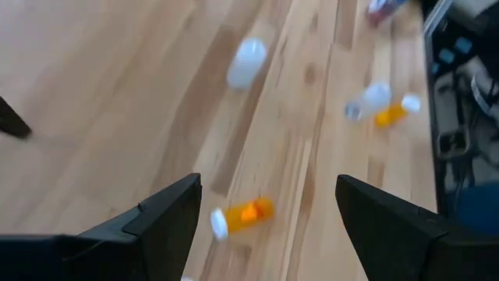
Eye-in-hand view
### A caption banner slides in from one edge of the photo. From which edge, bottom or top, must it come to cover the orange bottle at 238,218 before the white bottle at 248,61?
Bottom.

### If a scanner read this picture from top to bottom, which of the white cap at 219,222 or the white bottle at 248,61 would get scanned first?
The white bottle.

